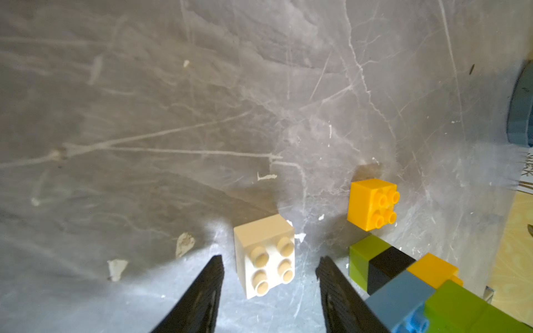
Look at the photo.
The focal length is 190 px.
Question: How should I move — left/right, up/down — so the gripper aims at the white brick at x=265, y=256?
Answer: Left 0.001m, up 0.001m.

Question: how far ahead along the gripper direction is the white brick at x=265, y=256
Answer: About 0.005m.

